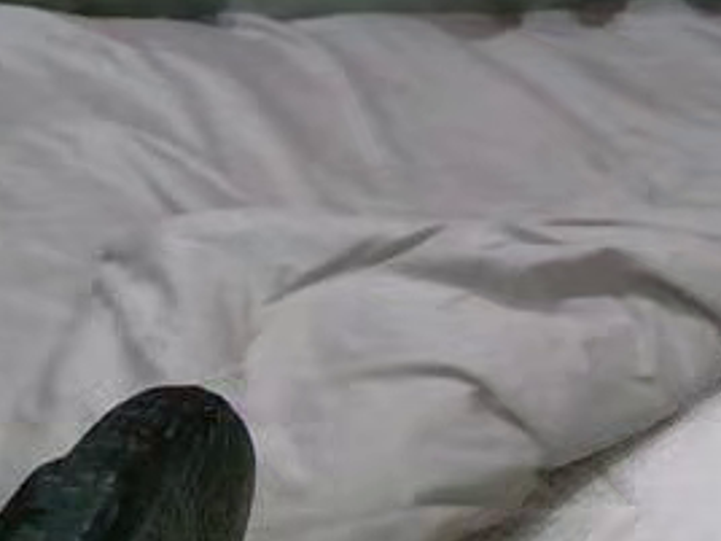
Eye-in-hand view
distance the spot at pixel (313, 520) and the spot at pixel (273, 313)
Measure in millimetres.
186 mm

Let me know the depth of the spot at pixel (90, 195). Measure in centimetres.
About 96.3 cm.

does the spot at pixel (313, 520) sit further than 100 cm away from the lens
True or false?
false

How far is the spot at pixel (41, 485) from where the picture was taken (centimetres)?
Approximately 8.0 cm.

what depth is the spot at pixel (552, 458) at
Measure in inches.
Depth: 21.3 in.

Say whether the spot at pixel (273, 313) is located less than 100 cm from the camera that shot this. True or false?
true

